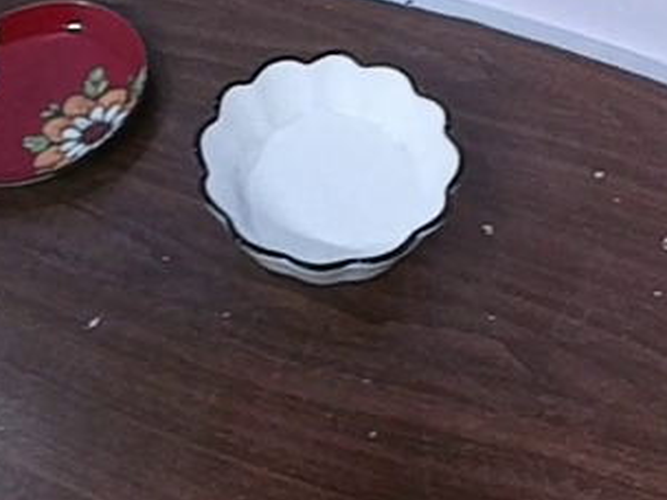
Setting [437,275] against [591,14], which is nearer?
[437,275]

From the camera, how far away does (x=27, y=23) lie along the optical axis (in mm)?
477

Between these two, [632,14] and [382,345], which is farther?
[632,14]

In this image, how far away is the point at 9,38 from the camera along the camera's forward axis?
47.6 centimetres

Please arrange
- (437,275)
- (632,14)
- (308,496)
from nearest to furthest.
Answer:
(308,496) → (437,275) → (632,14)

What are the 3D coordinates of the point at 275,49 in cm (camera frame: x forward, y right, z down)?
(48.3, -3.7, -13.4)

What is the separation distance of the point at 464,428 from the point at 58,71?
0.34m

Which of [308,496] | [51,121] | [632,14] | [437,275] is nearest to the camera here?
[308,496]

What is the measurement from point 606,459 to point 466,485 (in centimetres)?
7.7

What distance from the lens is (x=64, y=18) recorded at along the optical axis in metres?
0.48

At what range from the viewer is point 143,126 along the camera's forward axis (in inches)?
17.76

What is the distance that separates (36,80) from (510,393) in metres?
0.35

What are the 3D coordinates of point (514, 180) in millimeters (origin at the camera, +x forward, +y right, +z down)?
(437, 108, -42)

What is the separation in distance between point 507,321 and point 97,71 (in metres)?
0.30

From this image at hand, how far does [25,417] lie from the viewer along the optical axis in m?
0.36

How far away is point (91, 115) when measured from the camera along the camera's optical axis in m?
0.45

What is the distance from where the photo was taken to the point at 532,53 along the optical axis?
1.604 ft

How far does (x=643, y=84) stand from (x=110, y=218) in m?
0.36

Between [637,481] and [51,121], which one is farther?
[51,121]

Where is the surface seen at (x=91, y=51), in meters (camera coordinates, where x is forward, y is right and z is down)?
(0.470, -0.160, -0.135)

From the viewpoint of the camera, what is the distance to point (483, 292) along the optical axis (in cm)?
40.1

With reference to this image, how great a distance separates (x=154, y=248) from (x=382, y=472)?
0.17 metres

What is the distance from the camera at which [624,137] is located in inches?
18.02
